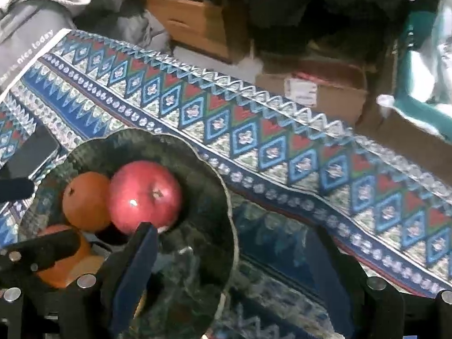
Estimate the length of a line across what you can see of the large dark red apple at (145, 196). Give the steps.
True size ≈ 6.6 cm
Edge pixels: (108, 199), (182, 194)
Size in pixels = √((182 - 108)² + (199 - 194)²) = 74 px
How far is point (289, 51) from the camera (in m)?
0.691
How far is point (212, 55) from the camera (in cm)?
83.8
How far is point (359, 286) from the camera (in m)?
0.069
